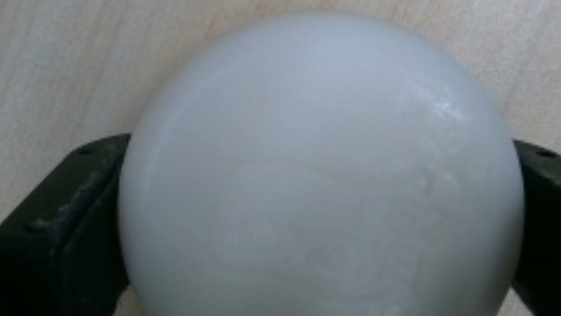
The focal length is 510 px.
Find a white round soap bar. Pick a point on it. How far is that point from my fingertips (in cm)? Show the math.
Where the fingertips would meet: pixel (307, 169), depth ≈ 11.4 cm
White round soap bar: pixel (321, 183), depth ≈ 7.0 cm
Ahead = object depth - fingertip depth = 7.0 - 11.4 = -4.4 cm
Right of the fingertips ≈ -0.2 cm
Down from the fingertips ≈ -0.1 cm
Distance = √(ahead² + right² + down²) = √((-4.4)² + (-0.2)² + (-0.1)²) = 4.4 cm
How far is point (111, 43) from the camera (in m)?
0.11
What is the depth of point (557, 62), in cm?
11.0
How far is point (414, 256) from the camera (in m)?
0.07
